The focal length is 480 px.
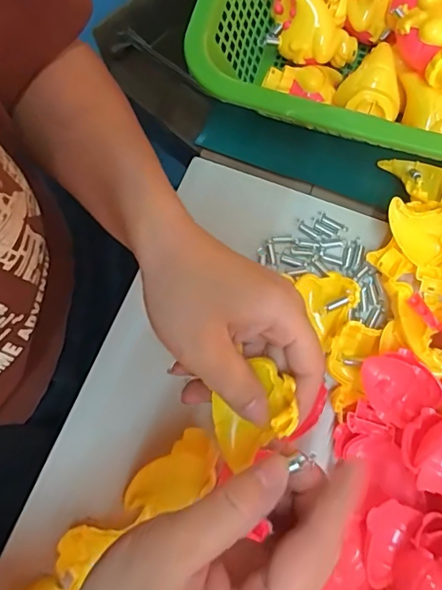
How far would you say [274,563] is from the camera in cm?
21.6

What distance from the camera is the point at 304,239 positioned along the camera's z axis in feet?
1.226

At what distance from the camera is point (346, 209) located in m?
0.375

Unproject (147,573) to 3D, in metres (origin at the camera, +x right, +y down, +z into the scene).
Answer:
(-0.022, 0.101, 0.217)

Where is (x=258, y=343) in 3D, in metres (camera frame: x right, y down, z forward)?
(0.027, 0.022, 0.289)

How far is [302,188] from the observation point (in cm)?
38.4

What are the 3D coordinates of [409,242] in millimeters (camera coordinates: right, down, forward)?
(147, -44, 341)

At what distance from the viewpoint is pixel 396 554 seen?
0.303 meters

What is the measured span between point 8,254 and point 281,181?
205 mm

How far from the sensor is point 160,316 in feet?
0.827

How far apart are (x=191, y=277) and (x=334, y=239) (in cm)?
16.4

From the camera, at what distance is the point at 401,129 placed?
28.5 cm

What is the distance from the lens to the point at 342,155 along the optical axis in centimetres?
38.0

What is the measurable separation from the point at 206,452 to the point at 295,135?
0.824ft

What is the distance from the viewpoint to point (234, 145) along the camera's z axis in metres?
0.397

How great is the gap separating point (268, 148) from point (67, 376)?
0.784ft
